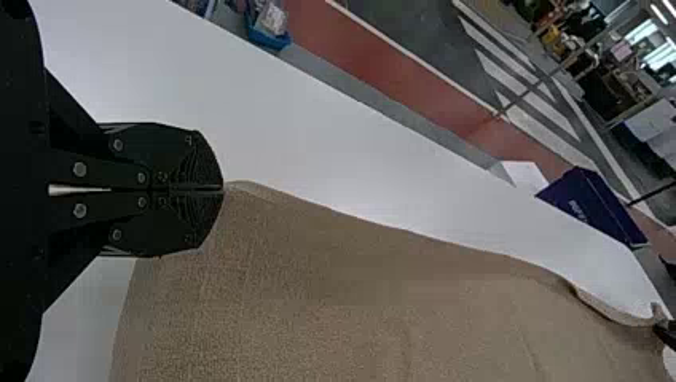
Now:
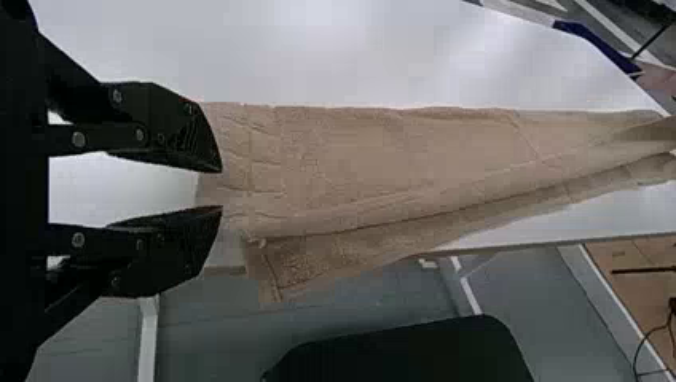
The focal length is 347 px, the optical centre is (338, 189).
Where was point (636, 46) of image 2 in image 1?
[636, 195]
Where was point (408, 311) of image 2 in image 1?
out of view
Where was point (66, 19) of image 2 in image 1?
out of view
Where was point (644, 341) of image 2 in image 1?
out of view
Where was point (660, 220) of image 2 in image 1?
out of view
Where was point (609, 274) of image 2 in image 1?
out of view
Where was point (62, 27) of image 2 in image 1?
out of view
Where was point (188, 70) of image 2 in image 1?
out of view
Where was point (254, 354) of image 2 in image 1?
out of view
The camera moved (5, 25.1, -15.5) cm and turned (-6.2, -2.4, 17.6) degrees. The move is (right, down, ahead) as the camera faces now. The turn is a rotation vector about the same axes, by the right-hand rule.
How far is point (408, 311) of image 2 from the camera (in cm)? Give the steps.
Same point in image 1: out of view, so can't triangulate
Estimated depth ≈ 116.0 cm
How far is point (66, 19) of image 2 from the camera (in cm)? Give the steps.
Same point in image 1: out of view, so can't triangulate
Estimated depth ≈ 31.7 cm
